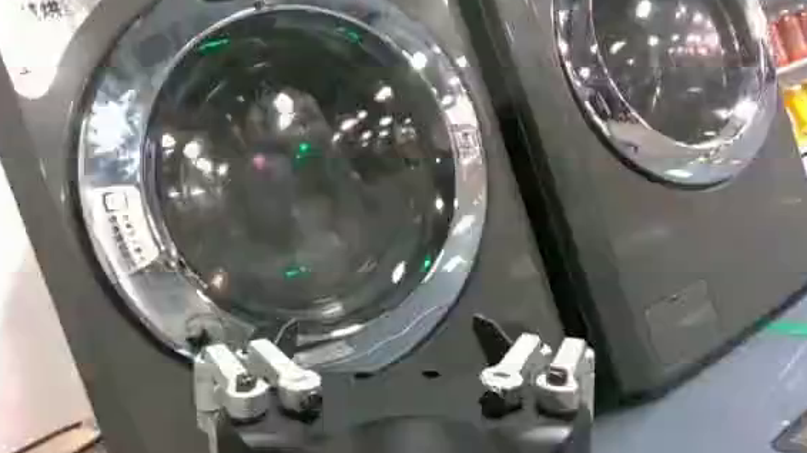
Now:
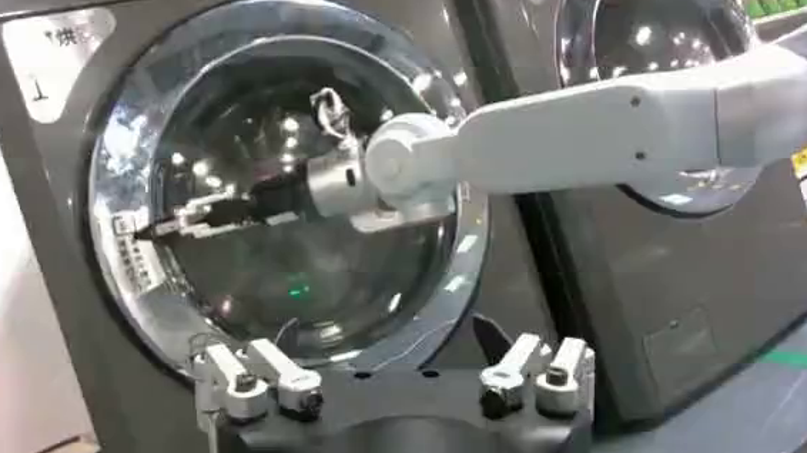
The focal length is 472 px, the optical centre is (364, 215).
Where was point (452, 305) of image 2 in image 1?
[450, 283]
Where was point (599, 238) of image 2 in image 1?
[599, 212]
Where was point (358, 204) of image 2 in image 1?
moved
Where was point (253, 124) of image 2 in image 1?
[244, 102]
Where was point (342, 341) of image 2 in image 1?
[342, 317]
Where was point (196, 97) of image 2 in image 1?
[185, 71]
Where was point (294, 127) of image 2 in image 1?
[287, 103]
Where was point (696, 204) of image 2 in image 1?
[698, 177]
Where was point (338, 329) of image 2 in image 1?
[337, 307]
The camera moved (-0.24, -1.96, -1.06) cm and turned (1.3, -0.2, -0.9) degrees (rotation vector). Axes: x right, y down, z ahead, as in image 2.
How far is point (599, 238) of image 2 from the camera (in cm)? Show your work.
Same point in image 1: (599, 212)
Lens distortion: small
Without the rotation = (599, 212) rotated by (-1.3, 0.2, 0.9) degrees = (601, 226)
Shift in y = 226 − 238 = -12 px
Pixels from centre = 226 − 215 = 11 px
Depth = (focal length × move down − pixels from centre × move ahead) ÷ shift = (472 × (-1.96) − 11 × (-1.06)) ÷ (-12) = (-925.12 − (-11.66)) ÷ (-12) = -913.46 ÷ (-12) = 76.1 cm
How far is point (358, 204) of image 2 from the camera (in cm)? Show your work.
Same point in image 1: it moved, so can't triangulate
Depth by eye ≈ 46.0 cm
